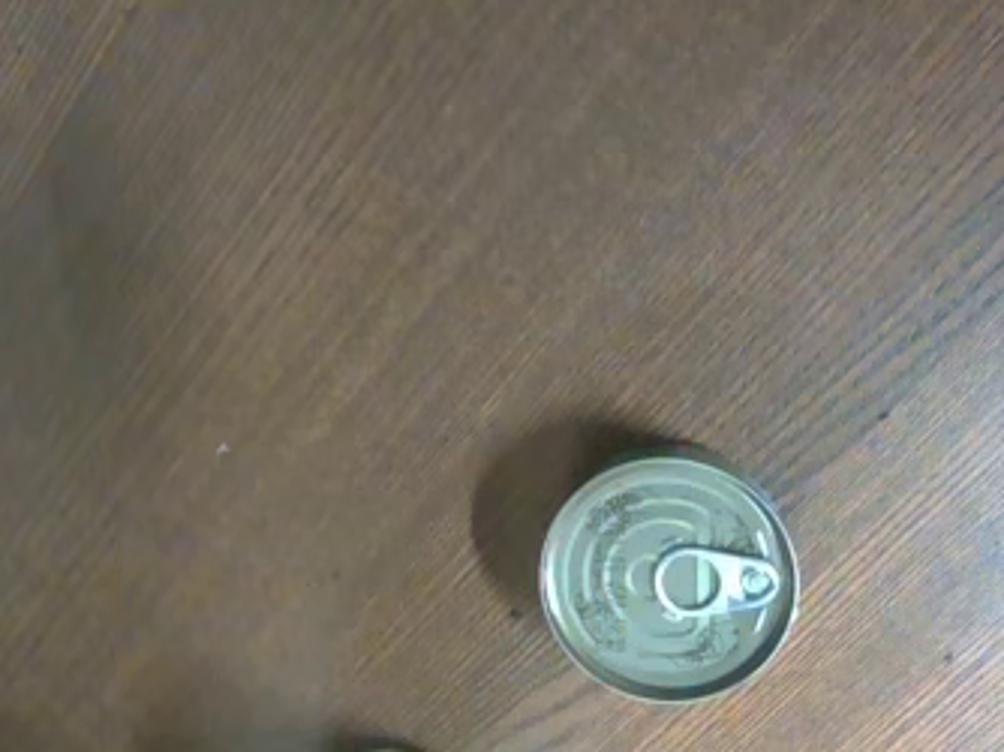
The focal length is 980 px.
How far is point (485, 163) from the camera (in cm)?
31.3
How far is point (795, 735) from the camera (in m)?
0.32
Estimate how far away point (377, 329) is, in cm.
32.9
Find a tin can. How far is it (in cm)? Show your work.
Position in the image: (668, 570)
Edges: (613, 468), (723, 689)
Size in pixels = √((723 - 613)² + (689 - 468)²) = 247 px
Physical size ≈ 7.4 cm
Distance from the camera = focal length · physical size / size in pixels = 980 · 7.4 / 247 = 29.4 cm
